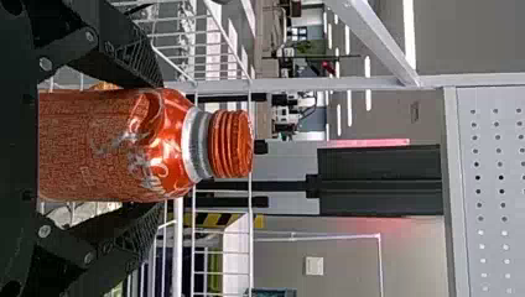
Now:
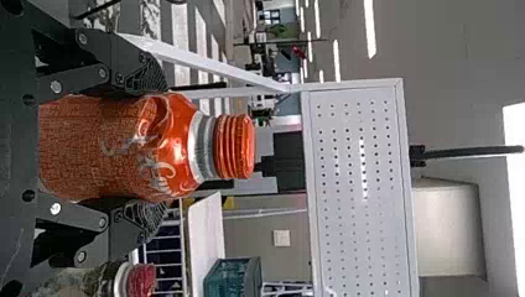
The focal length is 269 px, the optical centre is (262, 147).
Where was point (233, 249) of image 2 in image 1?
[259, 276]
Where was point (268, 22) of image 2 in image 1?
[294, 39]
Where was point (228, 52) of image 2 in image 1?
[256, 65]
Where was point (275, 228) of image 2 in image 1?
[308, 254]
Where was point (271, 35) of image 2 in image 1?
[298, 51]
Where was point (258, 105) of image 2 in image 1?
[282, 120]
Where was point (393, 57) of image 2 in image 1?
[436, 73]
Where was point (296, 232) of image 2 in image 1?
[331, 260]
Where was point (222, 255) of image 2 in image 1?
[252, 284]
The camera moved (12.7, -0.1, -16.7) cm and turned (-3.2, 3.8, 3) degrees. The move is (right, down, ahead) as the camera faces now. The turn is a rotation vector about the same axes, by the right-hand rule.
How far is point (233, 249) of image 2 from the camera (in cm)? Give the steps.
Match in image 1: (259, 276)
Lens distortion: small
Corrected for the turn = (259, 276) rotated by (3.2, -3.8, -3) degrees = (248, 259)
Disparity in x = 248 - 233 = 15 px
Pixels from centre = 248 - 262 = -14 px
Depth = (focal length * move right - pixels from centre * move ahead) / disparity = (269 * 12.7 - (-14) * (-16.7)) / 15 = (3416.3 - 233.8) / 15 = 3182.5 / 15 = 212.2 cm
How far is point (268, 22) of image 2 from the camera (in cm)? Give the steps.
Match in image 1: (294, 39)
Lens distortion: small
Corrected for the turn = (294, 39) rotated by (3.2, -3.8, -3) degrees = (270, 21)
Disparity in x = 270 - 268 = 2 px, too small to triangulate
Depth by eye ~ 807.9 cm
